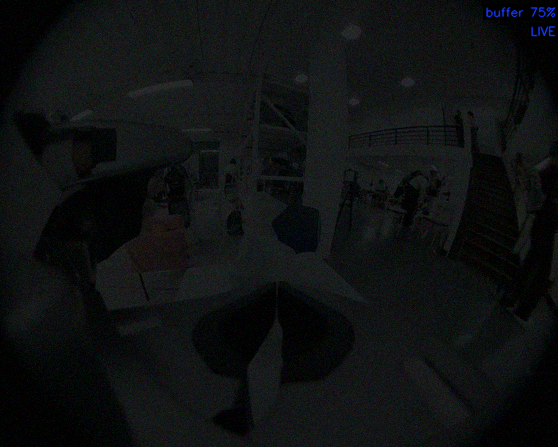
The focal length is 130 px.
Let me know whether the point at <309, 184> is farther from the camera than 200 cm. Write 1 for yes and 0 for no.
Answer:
0
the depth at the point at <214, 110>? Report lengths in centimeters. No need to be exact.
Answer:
~301 cm
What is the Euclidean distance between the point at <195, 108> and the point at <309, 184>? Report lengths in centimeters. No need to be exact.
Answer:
~420 cm
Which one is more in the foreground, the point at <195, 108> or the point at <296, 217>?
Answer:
the point at <296, 217>
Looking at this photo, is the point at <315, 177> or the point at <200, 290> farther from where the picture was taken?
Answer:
the point at <315, 177>
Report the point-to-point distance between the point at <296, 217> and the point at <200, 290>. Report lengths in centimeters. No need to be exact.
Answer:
~80 cm
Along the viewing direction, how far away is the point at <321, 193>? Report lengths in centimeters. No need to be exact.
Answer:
~108 cm
